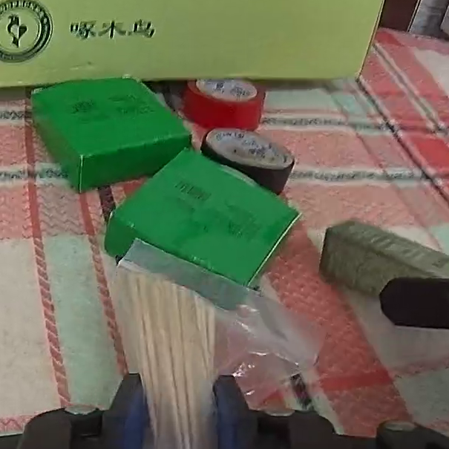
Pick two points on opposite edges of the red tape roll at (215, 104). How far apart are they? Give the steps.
Actual span ~ 4.6 cm
Edges: (182, 105), (263, 105)
Apparent span = 263 - 182 = 81 px
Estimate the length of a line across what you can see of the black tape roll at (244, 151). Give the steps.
Actual span ~ 4.5 cm
Edges: (207, 133), (289, 175)
Apparent span = sqrt((289 - 207)**2 + (175 - 133)**2) = 92 px
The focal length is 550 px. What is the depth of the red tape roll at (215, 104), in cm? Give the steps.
Depth = focal length * actual span / apparent span = 550 * 4.6 / 81 = 31.2 cm
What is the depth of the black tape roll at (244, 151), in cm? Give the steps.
Depth = focal length * actual span / apparent span = 550 * 4.5 / 92 = 26.9 cm
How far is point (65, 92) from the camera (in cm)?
26.6
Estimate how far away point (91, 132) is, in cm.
24.5
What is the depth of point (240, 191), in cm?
23.9
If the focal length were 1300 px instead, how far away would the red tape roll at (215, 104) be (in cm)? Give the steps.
Depth = focal length * actual span / apparent span = 1300 * 4.6 / 81 = 73.8 cm
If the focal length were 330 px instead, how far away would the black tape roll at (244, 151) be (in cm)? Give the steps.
Depth = focal length * actual span / apparent span = 330 * 4.5 / 92 = 16.1 cm
